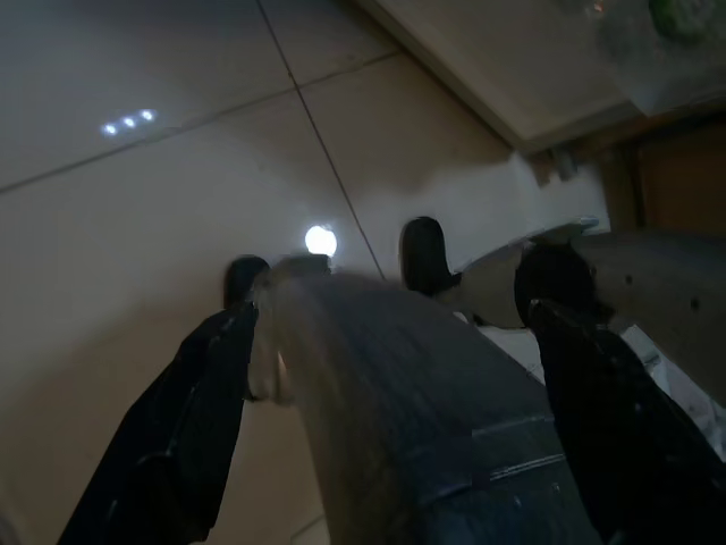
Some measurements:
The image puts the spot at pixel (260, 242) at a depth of 604 millimetres.
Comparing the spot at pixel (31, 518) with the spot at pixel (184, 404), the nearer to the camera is the spot at pixel (184, 404).
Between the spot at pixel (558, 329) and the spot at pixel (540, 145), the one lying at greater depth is the spot at pixel (540, 145).
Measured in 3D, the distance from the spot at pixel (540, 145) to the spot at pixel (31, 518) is 789 millimetres.
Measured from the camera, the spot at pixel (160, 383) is 80 millimetres away.
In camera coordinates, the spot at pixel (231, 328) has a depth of 98 millimetres.
